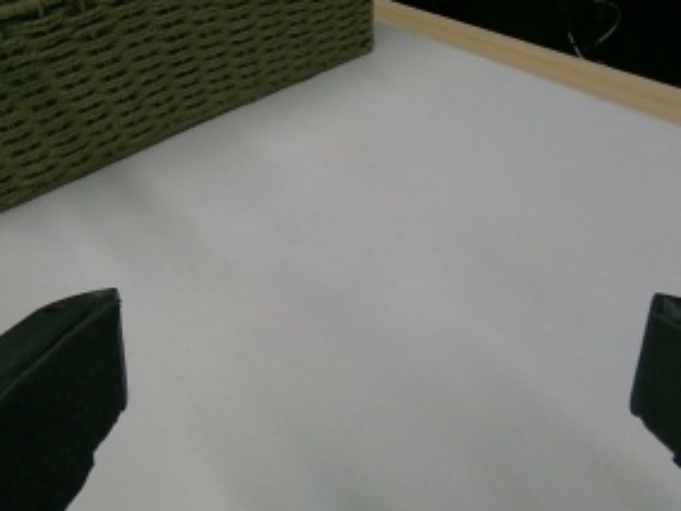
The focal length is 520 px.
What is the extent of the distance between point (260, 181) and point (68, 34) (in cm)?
15.3

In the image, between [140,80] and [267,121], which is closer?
[140,80]

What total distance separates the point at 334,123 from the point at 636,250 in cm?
23.0

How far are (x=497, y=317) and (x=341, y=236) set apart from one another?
0.104m

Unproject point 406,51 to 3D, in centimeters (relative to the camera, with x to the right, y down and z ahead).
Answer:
(6.2, -19.3, 49.8)

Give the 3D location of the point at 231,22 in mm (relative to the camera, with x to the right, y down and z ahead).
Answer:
(-84, -178, 400)

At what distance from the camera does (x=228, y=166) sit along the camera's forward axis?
0.380 metres

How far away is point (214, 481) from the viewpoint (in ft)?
0.691

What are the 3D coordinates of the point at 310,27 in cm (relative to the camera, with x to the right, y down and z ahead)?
(-2.6, -19.4, 44.6)

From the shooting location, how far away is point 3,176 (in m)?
0.348

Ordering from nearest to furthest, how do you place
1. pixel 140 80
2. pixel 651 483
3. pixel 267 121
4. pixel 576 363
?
pixel 651 483 < pixel 576 363 < pixel 140 80 < pixel 267 121

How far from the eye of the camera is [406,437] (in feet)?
0.718

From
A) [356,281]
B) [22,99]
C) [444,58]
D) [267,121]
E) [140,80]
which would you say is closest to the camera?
[356,281]

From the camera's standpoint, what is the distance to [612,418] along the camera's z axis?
0.716ft

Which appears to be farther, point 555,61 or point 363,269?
point 555,61

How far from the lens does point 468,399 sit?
0.754ft

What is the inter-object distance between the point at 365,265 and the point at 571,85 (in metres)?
0.299

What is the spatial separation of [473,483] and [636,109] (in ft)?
1.187

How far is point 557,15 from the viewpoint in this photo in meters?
1.390

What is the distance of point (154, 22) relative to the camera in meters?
0.364

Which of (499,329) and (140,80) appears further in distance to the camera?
(140,80)

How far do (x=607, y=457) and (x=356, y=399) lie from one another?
10.4 cm

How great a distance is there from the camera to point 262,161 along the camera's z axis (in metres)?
0.380
